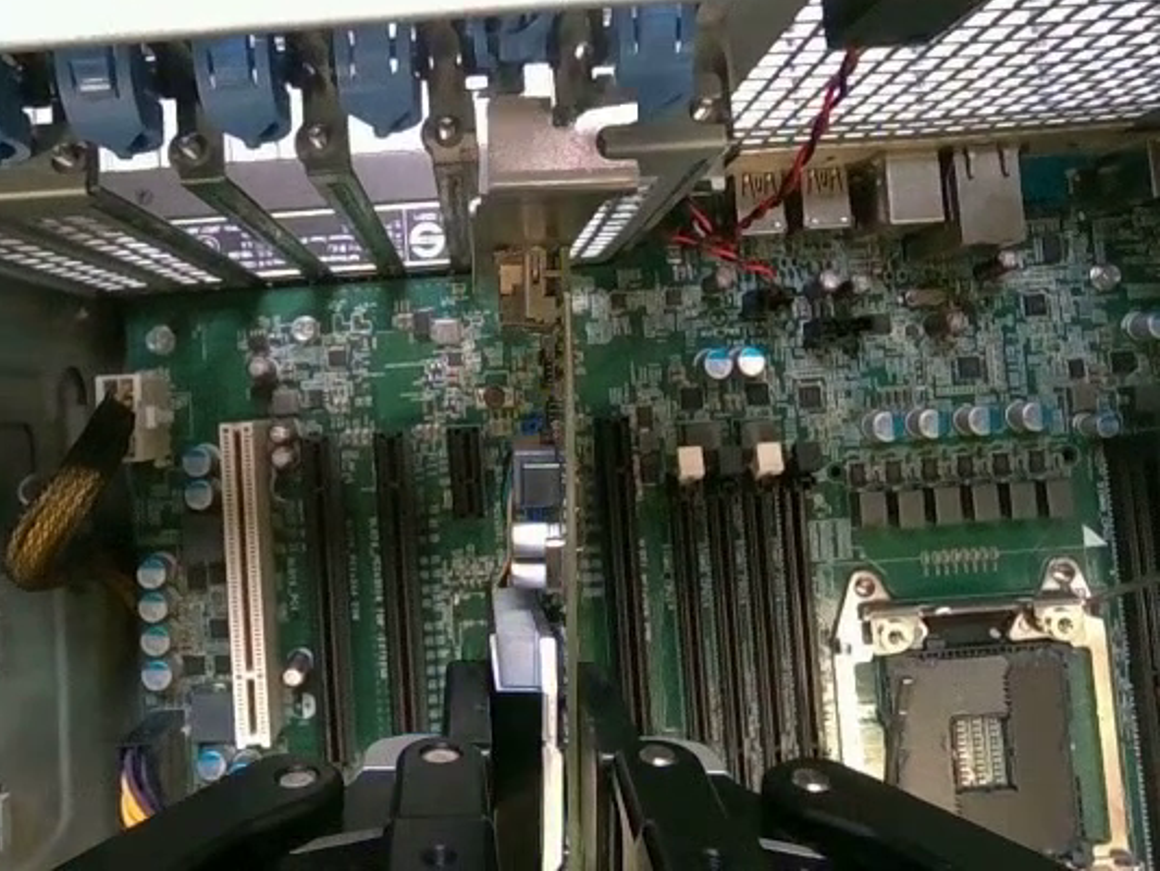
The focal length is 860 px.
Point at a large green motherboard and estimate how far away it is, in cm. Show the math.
Position in the image: (871, 425)
Endpoints: (138, 512), (1145, 512)
Span in pixels = 1145 − 138 = 1007 px
True span ≈ 28.4 cm
Depth = focal length × true span / span in pixels = 860 × 28.4 / 1007 = 24.3 cm
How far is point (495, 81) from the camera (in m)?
0.136
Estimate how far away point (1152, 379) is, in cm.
24.2
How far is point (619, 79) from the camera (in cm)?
12.6
